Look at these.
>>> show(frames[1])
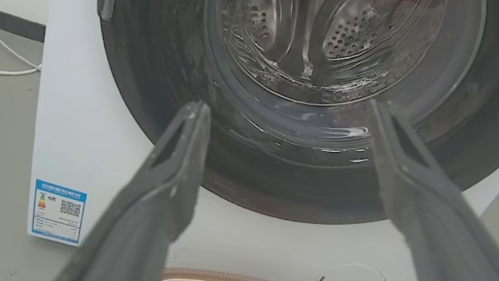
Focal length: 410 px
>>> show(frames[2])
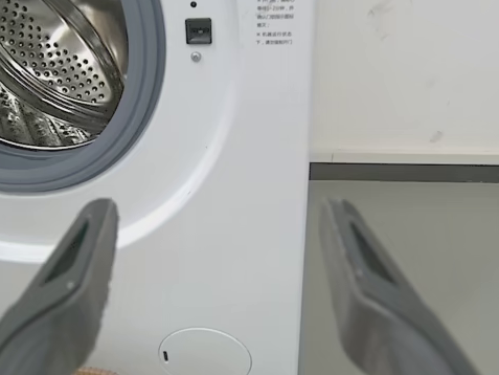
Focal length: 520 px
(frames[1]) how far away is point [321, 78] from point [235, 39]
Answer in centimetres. 12.2
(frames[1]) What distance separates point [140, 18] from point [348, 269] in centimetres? 47.9
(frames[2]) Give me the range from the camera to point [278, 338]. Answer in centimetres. 59.9
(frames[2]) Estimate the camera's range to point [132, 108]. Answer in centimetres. 47.6
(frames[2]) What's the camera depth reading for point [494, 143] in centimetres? 108.9
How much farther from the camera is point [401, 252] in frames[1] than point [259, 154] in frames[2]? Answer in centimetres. 14.2
